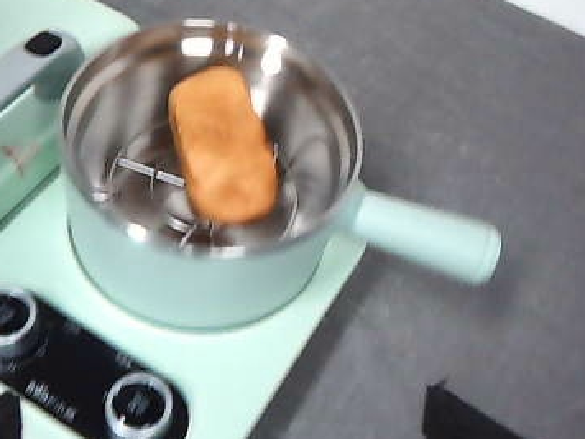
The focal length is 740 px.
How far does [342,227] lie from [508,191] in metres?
0.231

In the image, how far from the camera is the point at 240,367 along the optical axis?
39.7 cm

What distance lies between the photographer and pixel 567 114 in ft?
2.106

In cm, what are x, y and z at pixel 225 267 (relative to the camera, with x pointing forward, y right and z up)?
(34.5, -3.1, -2.2)

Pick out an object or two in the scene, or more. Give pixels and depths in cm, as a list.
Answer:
- orange-brown potato [222,143]: 37.2 cm
- mint-green steamer pot [176,278]: 35.5 cm

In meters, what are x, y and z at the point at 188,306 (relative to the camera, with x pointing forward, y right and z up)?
(0.379, -0.054, -0.045)

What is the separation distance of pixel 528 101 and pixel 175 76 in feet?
1.127

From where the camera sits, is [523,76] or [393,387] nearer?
[393,387]

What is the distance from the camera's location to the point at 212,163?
367mm

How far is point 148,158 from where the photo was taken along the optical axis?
1.396 ft

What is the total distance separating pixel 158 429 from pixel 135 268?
3.11 inches

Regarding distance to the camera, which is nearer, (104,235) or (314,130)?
(104,235)

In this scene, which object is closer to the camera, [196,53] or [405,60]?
[196,53]

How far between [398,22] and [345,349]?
12.96 inches

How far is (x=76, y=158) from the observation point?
1.201 ft

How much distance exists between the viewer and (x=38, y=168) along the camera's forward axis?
16.62 inches

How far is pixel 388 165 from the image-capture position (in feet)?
1.881

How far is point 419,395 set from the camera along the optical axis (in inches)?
18.46
